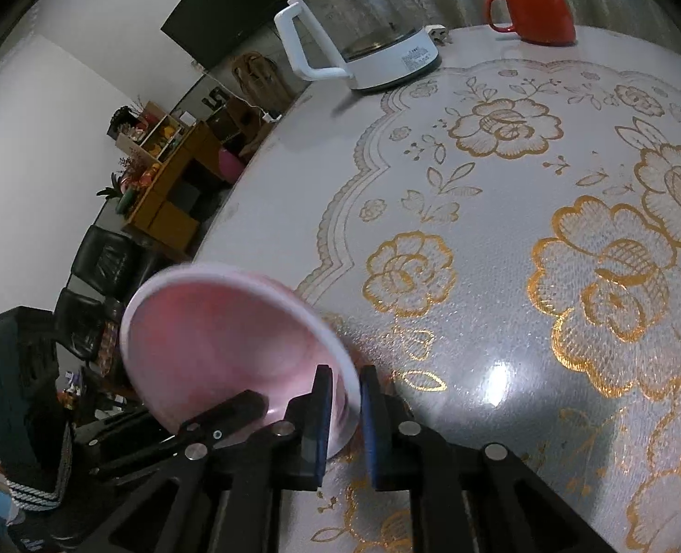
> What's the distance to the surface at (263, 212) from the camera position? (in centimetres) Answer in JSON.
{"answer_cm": 28.5}
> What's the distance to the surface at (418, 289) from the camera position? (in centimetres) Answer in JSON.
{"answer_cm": 15.0}
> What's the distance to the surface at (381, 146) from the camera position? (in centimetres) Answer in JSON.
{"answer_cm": 23.2}
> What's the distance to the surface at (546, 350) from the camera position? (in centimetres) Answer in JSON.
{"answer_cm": 9.9}
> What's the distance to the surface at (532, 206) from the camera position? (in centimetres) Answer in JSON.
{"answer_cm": 13.2}
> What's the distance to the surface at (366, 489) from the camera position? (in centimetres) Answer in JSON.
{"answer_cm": 11.0}
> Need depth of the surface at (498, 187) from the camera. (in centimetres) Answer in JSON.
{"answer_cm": 15.0}
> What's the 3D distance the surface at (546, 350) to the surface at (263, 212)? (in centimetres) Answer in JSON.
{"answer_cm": 27.2}
